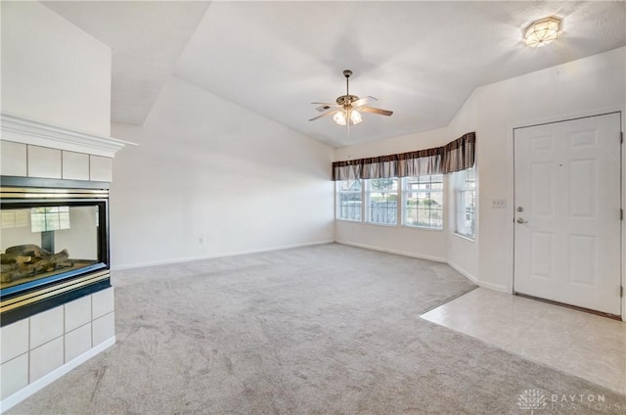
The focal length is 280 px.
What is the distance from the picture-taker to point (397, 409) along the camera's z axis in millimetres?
1608

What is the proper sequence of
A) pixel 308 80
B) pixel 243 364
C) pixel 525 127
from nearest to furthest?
pixel 243 364, pixel 525 127, pixel 308 80

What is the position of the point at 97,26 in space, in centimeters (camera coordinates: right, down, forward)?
(-171, -143, 220)

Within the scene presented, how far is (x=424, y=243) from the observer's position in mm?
5535

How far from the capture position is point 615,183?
9.24 feet

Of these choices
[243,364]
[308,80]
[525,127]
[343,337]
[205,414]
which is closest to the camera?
[205,414]

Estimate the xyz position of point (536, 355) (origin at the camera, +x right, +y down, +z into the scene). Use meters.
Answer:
(1.74, 1.15, 2.15)

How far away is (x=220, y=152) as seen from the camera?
5.66 metres

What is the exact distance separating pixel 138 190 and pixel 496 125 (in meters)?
5.62

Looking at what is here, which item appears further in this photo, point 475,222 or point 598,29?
point 475,222

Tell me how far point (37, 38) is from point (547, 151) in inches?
189

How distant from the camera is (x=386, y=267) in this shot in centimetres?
482

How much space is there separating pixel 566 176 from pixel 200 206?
5.59 m

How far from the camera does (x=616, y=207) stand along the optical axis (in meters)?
2.82

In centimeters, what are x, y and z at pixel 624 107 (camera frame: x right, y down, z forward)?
(308, -99, 274)

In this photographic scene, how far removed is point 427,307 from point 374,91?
317 cm

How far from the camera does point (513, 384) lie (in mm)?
1826

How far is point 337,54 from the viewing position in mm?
3453

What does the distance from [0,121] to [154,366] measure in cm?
181

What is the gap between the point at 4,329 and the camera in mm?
1601

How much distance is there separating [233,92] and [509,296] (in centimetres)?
542

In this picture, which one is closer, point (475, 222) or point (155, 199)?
point (475, 222)

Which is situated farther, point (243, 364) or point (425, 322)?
point (425, 322)
